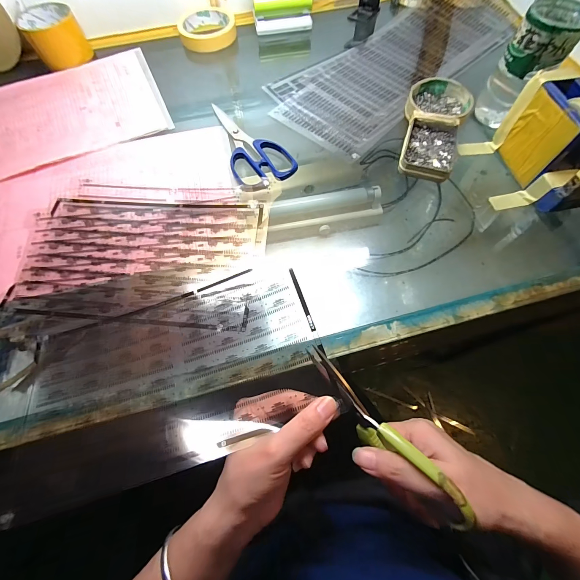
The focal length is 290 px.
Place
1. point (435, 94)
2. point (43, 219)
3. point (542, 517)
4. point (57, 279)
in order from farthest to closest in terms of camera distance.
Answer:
point (435, 94) → point (43, 219) → point (57, 279) → point (542, 517)

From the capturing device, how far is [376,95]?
431 mm

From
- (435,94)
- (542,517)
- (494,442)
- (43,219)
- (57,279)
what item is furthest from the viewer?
(494,442)

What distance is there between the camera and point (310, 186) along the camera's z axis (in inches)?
22.09

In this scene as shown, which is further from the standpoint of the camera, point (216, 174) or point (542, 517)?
point (216, 174)

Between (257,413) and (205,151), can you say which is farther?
(205,151)

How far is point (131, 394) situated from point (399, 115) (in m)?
0.481

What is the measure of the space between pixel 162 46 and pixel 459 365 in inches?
48.66

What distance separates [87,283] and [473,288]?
56.2cm

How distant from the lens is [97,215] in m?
0.349

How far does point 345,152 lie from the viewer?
38.4 centimetres

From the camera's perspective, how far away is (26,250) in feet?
1.087

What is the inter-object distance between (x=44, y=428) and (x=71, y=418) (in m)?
0.022

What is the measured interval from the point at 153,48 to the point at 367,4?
401 mm

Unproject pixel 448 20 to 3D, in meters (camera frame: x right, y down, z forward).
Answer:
(0.273, -0.462, 0.497)

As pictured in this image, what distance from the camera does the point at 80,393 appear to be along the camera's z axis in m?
0.257

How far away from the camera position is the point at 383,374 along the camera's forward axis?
1.032 metres

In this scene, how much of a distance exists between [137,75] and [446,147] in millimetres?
484

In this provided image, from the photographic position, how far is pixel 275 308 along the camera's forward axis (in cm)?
27.6

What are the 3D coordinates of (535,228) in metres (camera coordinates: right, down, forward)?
(0.447, -0.112, 0.527)

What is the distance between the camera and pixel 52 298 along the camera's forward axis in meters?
0.307

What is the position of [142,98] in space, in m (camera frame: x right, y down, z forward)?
(-0.224, -0.289, 0.438)

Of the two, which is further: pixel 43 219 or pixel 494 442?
pixel 494 442
